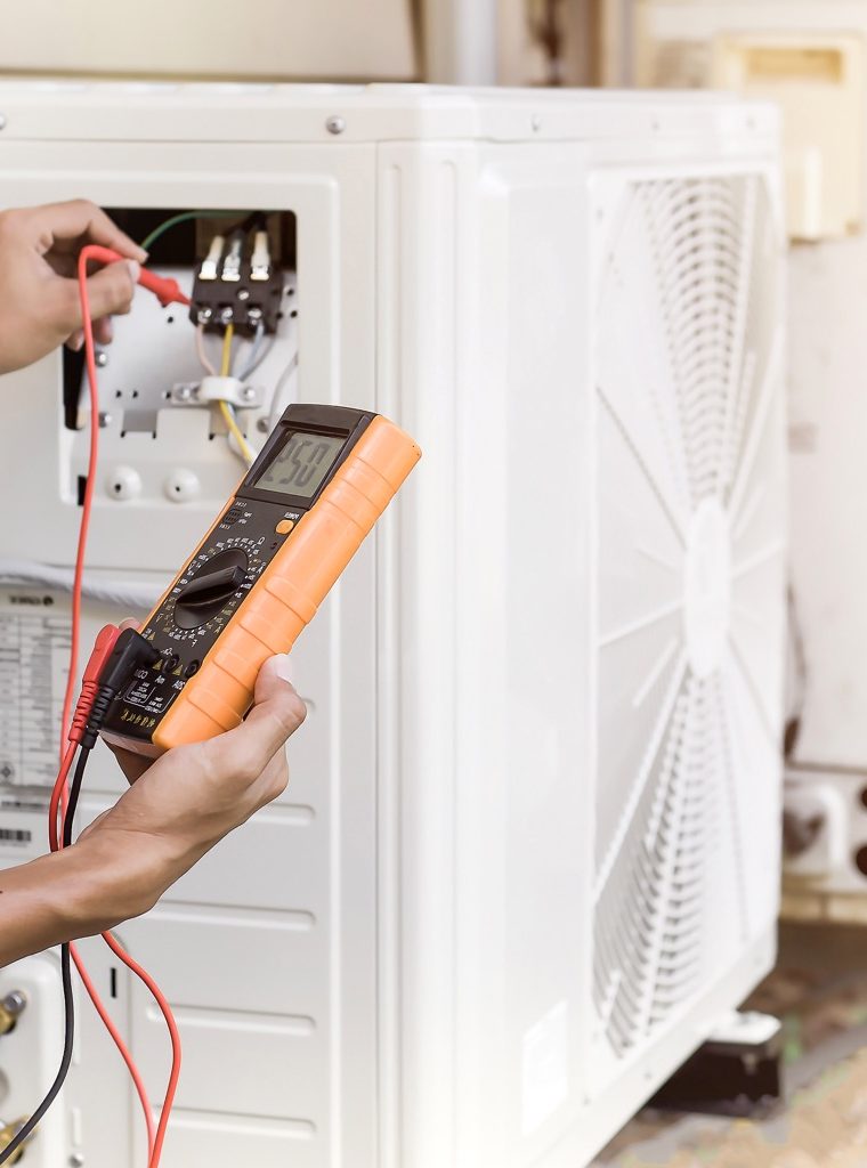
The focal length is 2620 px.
Is the terminal block at (237, 286)'s width bigger than 0.07 m?
No.

The orange digital multimeter at (260, 574) — real length (meters)? Number only.
0.18

What's the camera depth reading for the green wire at (185, 220) (meters)? Number only.
1.34

